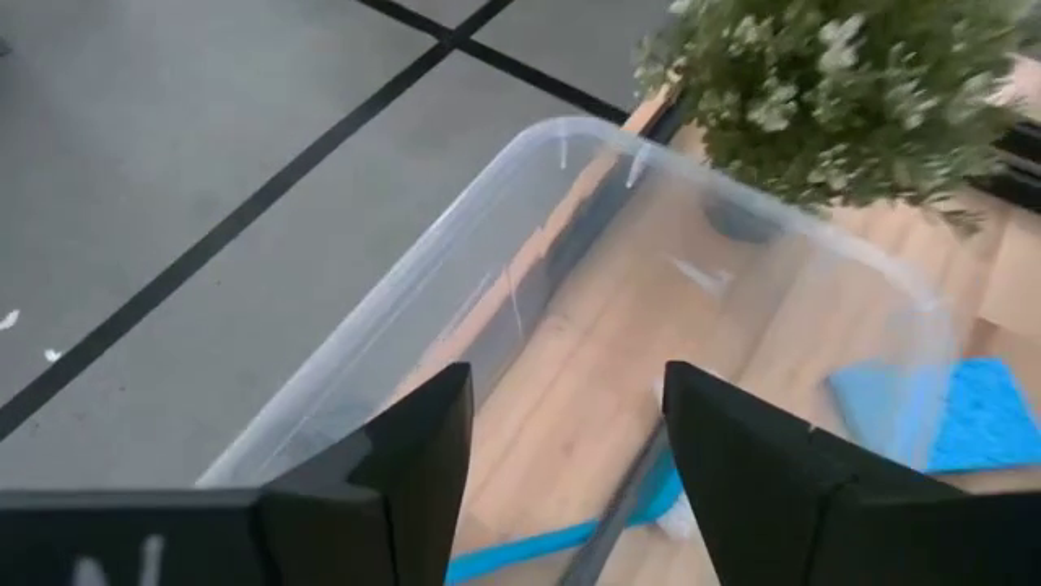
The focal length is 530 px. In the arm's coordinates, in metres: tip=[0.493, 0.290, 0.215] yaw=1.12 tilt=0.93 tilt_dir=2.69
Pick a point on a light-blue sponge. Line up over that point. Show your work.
Light-blue sponge: pixel (988, 438)
Spot straight below the gripper: (550, 544)
Error right in the picture ≈ 0.260 m
Error up in the picture ≈ 0.053 m
Picture right, in the arm's axes = (cos(yaw), sin(yaw)) = (cos(1.12), sin(1.12)) = (0.436, 0.900)
Picture up, in the arm's axes = (-sin(yaw), cos(yaw)) = (-0.900, 0.436)
Move = error right · picture right + error up · picture up = 0.260 · (0.436, 0.900) + 0.053 · (-0.900, 0.436) = (0.066, 0.257) m
Target = tip + move = (0.493, 0.290) + (0.066, 0.257) = (0.559, 0.547) m
Distance to move = √(0.066² + 0.257²) = 0.265 m
Lined up to begin with (within 0.02 m)? 0.265 ≥ 0.02, so no
